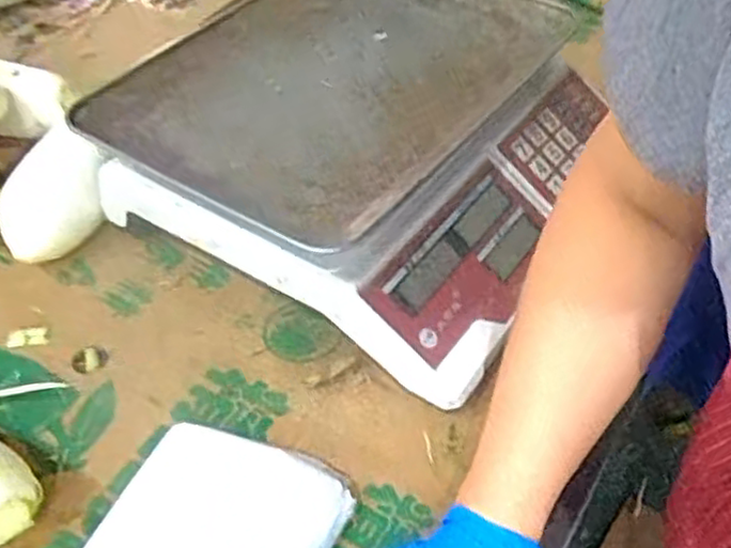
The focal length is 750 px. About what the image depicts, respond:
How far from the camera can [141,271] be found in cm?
59.7

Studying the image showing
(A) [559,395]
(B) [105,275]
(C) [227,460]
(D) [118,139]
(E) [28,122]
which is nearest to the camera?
(A) [559,395]

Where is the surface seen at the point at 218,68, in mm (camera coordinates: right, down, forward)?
(-104, -148, 580)

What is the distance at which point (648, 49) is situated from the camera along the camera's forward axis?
0.33m

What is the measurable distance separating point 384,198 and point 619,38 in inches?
7.18

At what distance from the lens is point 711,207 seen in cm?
28.3

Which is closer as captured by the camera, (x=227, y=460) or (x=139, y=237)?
(x=227, y=460)

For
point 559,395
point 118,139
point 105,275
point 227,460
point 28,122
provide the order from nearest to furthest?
point 559,395 < point 227,460 < point 118,139 < point 105,275 < point 28,122

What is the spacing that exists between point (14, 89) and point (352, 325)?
35.8 centimetres

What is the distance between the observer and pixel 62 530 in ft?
1.51

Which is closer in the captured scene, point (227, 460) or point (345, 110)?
point (227, 460)

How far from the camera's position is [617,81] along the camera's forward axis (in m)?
0.35

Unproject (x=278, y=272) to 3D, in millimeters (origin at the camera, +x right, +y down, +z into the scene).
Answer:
(-55, 0, 504)

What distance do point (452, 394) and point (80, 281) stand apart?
0.30 m

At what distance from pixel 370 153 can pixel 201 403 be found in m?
0.20

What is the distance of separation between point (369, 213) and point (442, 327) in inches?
3.47

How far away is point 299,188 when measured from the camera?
1.647ft

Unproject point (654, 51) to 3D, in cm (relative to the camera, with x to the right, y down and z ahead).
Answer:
(12.7, -9.7, 32.2)

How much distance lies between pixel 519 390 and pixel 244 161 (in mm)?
240

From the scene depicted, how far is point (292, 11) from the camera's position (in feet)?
2.10

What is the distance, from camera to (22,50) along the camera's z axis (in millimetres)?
795

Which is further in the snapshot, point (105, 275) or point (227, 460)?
point (105, 275)

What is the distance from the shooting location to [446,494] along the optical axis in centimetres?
45.4
